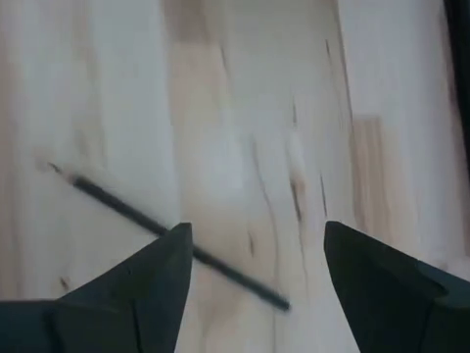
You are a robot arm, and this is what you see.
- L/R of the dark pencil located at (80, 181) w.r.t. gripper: Left.
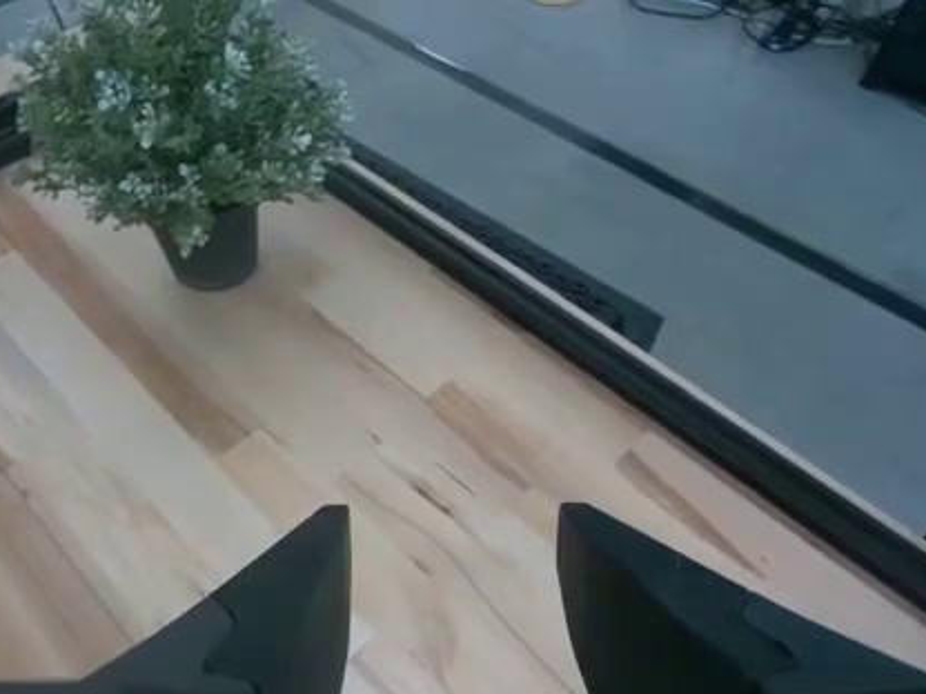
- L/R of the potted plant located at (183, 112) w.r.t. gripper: Left.
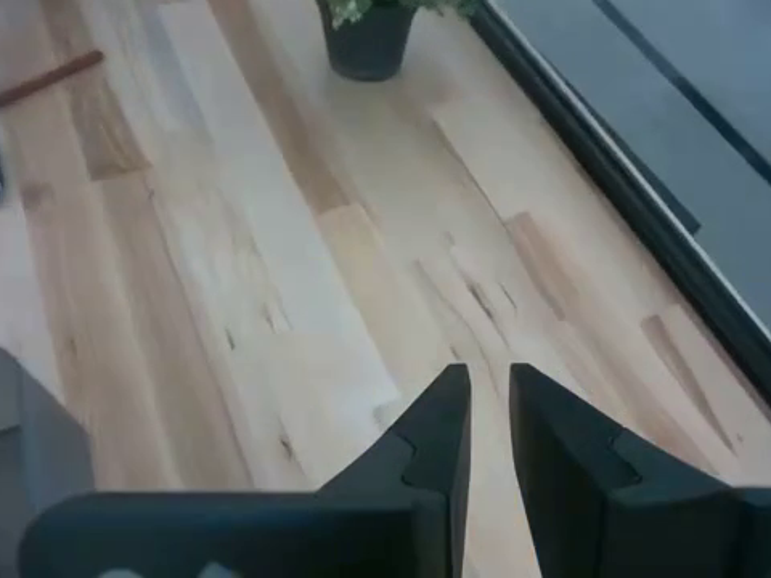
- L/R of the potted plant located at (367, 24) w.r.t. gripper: Left.
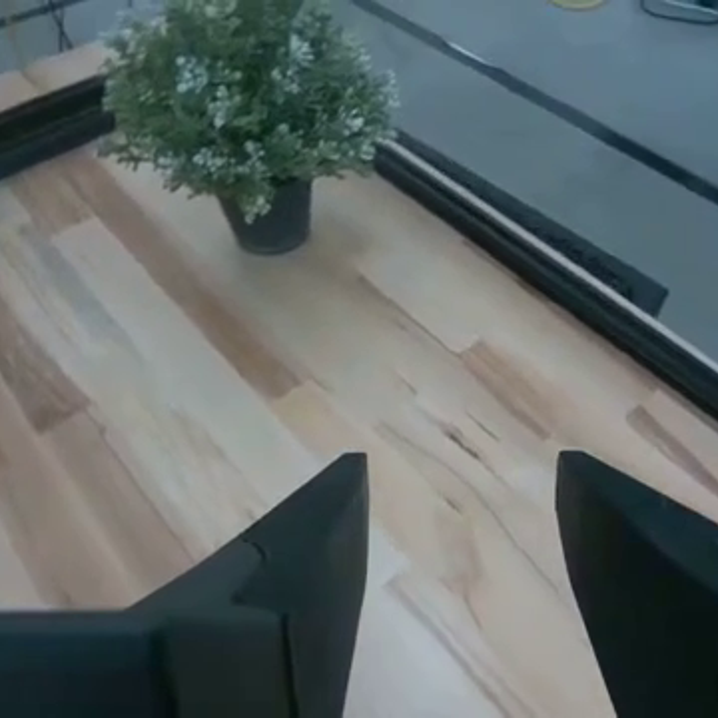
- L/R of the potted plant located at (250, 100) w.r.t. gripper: Left.
